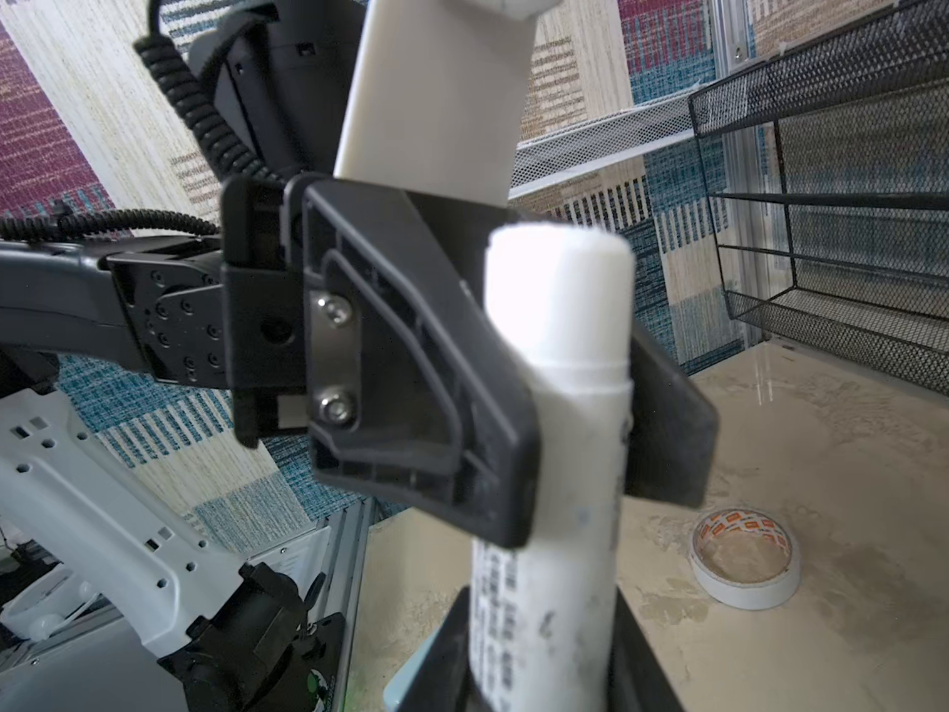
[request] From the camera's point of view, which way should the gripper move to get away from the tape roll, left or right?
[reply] left
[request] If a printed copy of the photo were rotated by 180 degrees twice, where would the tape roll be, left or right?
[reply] right
